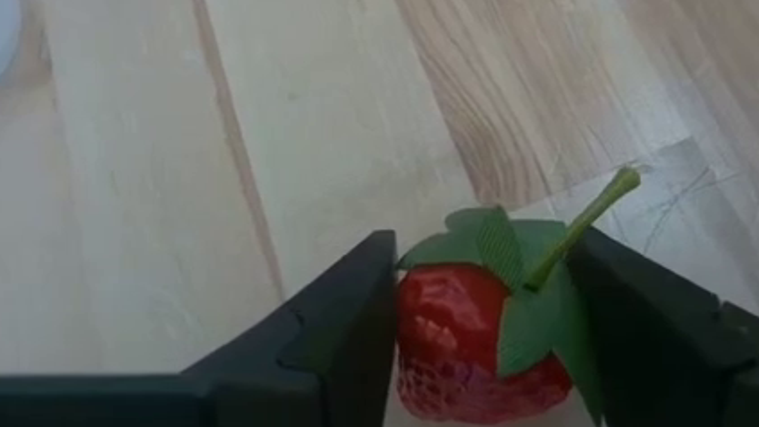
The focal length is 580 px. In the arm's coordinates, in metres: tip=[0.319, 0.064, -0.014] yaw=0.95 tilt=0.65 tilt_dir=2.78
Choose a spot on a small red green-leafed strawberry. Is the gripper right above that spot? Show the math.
Small red green-leafed strawberry: pixel (494, 350)
Spot straight below the gripper: (485, 249)
Gap right in the picture ≈ 0.003 m
Gap up in the picture ≈ -0.016 m
Picture right, in the arm's axes = (cos(yaw), sin(yaw)) = (cos(0.95), sin(0.95)) = (0.582, 0.813)
Picture up, in the arm's axes = (-sin(yaw), cos(yaw)) = (-0.813, 0.582)
Move = gap right × picture right + gap up × picture up = 0.003 × (0.582, 0.813) + (-0.016) × (-0.813, 0.582) = (0.015, -0.007) m
Target = tip + move = (0.319, 0.064) + (0.015, -0.007) = (0.334, 0.057) m
Distance to move = √(0.015² + (-0.007)²) = 0.017 m
Lined up (within 0.02 m)? 0.017 < 0.02, so yes
